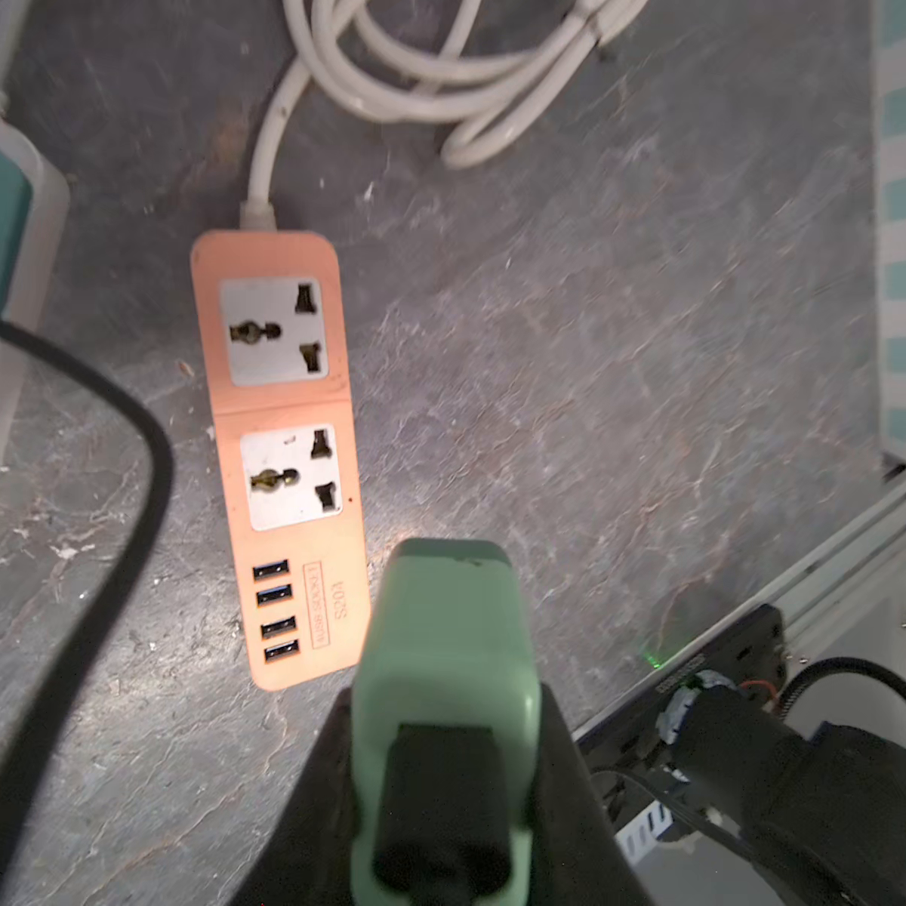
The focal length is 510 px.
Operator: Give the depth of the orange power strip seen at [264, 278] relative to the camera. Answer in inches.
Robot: 6.8 in
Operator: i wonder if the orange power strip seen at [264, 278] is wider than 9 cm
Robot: no
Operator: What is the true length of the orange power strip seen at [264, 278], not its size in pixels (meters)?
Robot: 0.156 m
